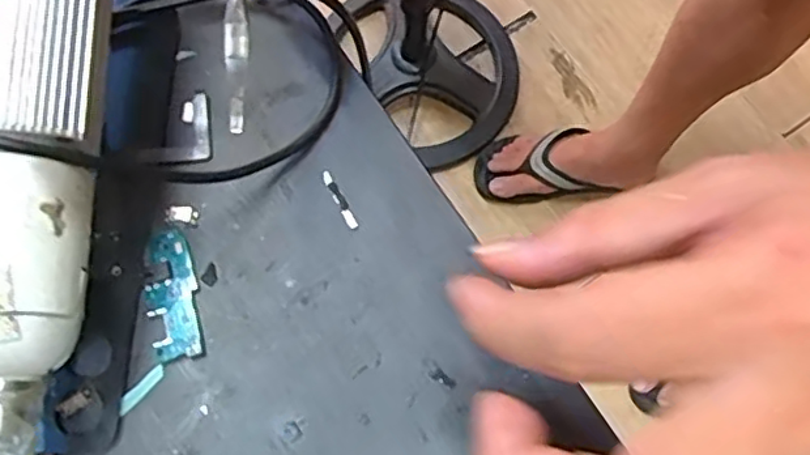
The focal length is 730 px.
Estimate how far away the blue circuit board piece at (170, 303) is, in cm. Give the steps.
Endpoints: (161, 229), (182, 357)
Real size ≈ 4.4 cm
Size in the image = √((182 − 161)² + (357 − 229)²) = 130 px
Distance = focal length × real size / size in the image = 730 × 4.4 / 130 = 24.7 cm
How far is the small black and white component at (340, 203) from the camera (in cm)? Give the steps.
Endpoints: (324, 170), (355, 229)
Real size ≈ 2.4 cm
Size in the image = √((355 − 324)² + (229 − 170)²) = 67 px
Distance = focal length × real size / size in the image = 730 × 2.4 / 67 = 26.1 cm
